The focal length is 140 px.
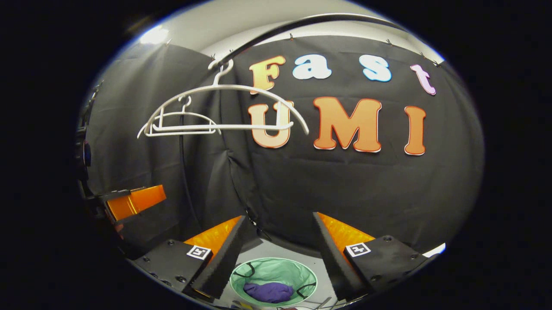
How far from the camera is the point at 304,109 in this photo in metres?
0.715

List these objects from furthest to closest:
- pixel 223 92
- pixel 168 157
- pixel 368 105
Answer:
pixel 223 92 → pixel 168 157 → pixel 368 105

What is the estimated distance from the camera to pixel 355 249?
61mm

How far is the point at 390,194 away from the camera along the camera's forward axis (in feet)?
1.825

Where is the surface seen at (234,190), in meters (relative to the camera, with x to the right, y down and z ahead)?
(-0.365, 0.310, 1.120)

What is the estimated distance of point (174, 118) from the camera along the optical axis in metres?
0.698

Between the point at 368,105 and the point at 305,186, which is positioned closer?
the point at 368,105

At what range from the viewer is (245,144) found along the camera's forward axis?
1090 mm

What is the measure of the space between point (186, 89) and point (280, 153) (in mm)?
834

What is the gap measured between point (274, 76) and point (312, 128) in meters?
0.470

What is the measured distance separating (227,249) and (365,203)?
812mm

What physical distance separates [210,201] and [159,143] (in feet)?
2.034

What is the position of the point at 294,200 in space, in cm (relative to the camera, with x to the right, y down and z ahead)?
(11.4, 31.2, 85.9)

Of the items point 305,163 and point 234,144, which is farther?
point 234,144

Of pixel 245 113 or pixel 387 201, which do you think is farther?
pixel 245 113

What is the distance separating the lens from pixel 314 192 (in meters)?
0.781

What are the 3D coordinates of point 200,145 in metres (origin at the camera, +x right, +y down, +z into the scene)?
(-0.565, -0.109, 0.905)

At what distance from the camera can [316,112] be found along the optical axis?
0.686 metres

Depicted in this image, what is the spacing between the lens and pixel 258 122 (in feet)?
2.914

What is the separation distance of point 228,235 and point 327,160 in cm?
69.2

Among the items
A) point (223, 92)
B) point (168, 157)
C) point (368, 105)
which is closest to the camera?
point (368, 105)

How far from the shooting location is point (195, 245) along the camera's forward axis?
0.072 meters

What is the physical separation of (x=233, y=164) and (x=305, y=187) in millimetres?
631
